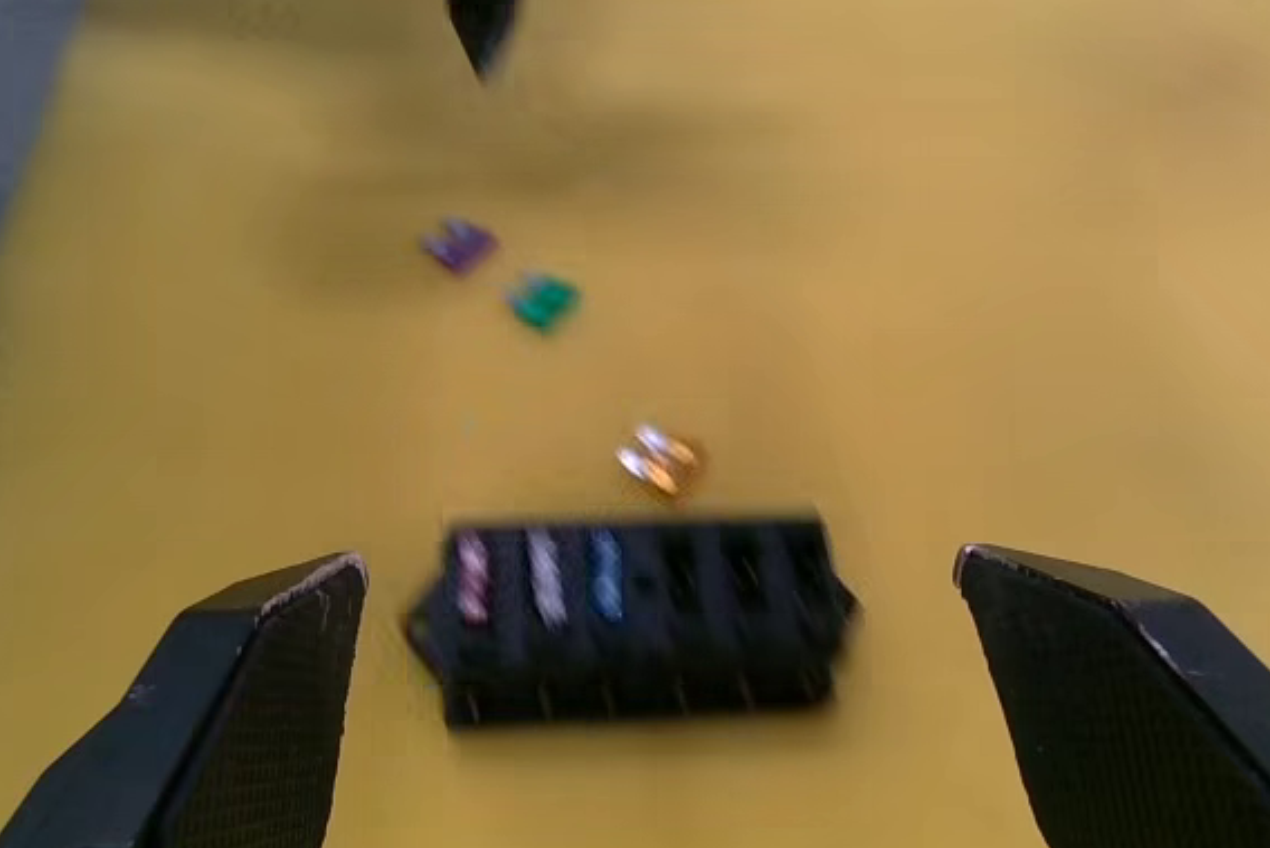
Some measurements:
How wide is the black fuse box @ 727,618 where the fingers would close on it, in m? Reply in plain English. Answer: In reality, the black fuse box @ 727,618 is 0.044 metres wide.
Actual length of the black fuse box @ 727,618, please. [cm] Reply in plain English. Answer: In the real world, the longest dimension of the black fuse box @ 727,618 is about 10.3 centimetres.
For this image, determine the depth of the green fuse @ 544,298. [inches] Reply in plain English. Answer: The green fuse @ 544,298 has a depth from the camera of 10.3 inches.
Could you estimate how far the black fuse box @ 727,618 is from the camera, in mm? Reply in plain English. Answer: Looking through the camera, the black fuse box @ 727,618 is about 188 millimetres away.
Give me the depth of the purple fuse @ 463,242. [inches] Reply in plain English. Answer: Seen from the camera, the purple fuse @ 463,242 lies at a depth of 10.6 inches.
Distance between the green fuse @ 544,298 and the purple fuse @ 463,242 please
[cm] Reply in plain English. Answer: The purple fuse @ 463,242 lies at a distance from the green fuse @ 544,298 of about 3.3 centimetres.
